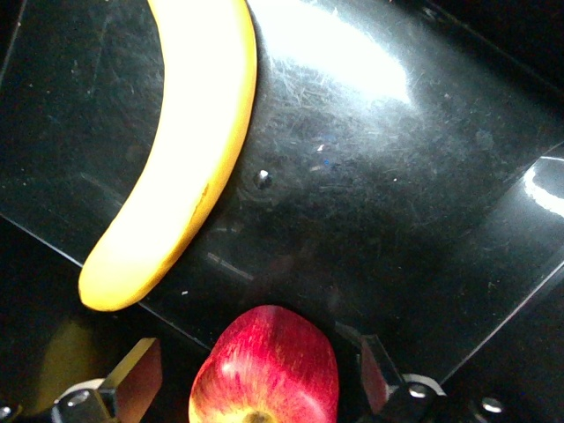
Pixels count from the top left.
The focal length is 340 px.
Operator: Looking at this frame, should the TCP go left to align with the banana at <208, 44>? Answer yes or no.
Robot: Yes.
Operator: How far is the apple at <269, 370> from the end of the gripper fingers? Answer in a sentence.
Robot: The apple at <269, 370> is located 2.1 cm from the end effector's fingertips.
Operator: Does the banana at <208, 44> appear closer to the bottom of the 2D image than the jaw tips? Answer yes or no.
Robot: No.
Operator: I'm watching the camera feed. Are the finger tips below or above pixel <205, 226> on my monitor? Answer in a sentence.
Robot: The finger tips appear below pixel <205, 226> in the picture.
